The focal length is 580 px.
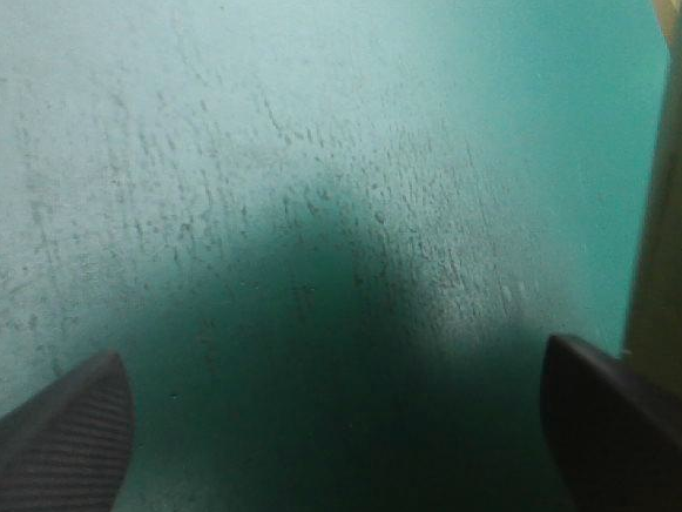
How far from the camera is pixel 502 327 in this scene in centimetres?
45.7

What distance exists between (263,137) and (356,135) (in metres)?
0.08

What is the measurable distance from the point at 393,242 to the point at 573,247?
20.3 centimetres

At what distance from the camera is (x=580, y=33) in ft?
2.12

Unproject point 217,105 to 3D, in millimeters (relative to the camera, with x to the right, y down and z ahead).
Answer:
(-79, -96, 366)

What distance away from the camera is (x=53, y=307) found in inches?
11.27

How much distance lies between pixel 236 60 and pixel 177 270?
0.15 metres

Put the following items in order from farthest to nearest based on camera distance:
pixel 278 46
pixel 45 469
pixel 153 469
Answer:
pixel 278 46 → pixel 153 469 → pixel 45 469

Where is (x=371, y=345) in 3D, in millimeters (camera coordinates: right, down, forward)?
(20, 60, 389)

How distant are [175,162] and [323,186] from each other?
4.07 inches

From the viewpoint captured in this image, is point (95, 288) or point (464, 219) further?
point (464, 219)

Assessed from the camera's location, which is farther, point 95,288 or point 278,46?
point 278,46

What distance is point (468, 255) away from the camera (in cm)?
46.0

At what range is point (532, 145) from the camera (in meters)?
0.54

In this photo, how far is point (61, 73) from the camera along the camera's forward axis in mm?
313

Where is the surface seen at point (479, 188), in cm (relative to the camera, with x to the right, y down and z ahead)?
(11.6, -5.7, 48.6)

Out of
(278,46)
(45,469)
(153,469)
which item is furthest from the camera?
(278,46)

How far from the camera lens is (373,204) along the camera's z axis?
419 mm

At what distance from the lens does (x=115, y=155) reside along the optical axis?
12.63 inches

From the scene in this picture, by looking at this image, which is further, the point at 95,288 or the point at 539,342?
the point at 539,342

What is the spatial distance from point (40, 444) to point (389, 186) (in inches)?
14.27

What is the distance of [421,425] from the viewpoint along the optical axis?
0.39m

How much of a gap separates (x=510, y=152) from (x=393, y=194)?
0.15 meters
